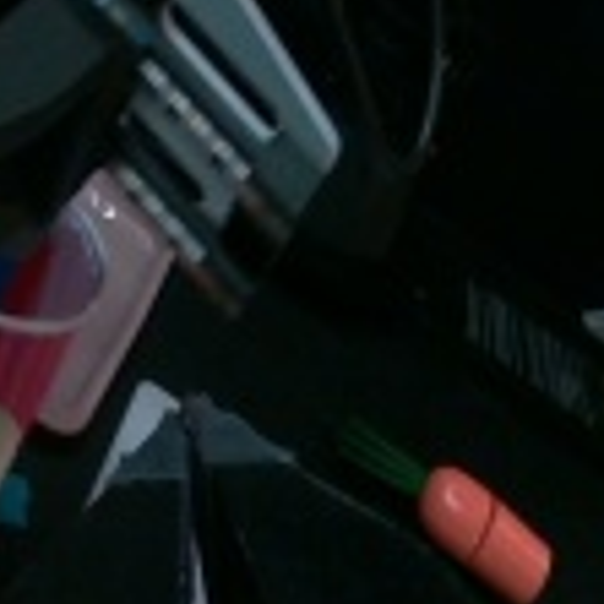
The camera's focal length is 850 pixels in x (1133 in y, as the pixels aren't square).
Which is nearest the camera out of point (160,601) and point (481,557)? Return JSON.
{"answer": "point (160,601)"}

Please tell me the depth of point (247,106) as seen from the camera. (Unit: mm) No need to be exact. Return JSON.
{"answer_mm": 200}

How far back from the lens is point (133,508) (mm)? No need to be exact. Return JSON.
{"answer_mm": 103}

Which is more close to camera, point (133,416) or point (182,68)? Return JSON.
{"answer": "point (182,68)"}

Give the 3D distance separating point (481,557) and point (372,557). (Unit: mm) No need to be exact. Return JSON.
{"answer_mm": 370}

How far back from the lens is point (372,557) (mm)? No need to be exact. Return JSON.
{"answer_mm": 91}

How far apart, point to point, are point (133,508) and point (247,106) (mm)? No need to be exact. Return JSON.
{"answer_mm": 111}

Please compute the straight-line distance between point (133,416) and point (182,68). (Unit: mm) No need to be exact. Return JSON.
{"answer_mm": 234}

